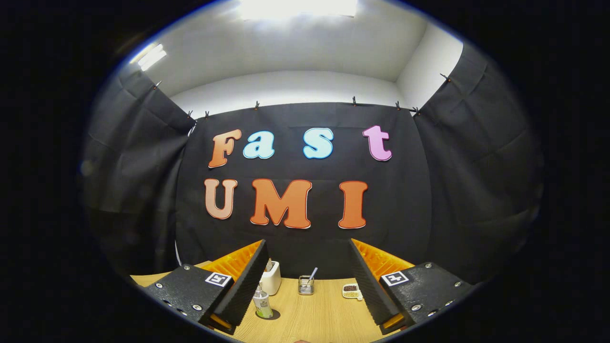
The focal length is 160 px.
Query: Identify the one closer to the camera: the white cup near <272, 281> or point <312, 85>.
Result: the white cup near <272, 281>
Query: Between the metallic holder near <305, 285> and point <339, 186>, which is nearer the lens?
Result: the metallic holder near <305, 285>
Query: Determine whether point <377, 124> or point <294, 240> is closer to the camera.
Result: point <294, 240>
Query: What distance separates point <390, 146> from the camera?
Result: 84.3 cm
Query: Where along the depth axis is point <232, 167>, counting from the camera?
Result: 92.2 cm
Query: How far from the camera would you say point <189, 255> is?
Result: 79.8 cm
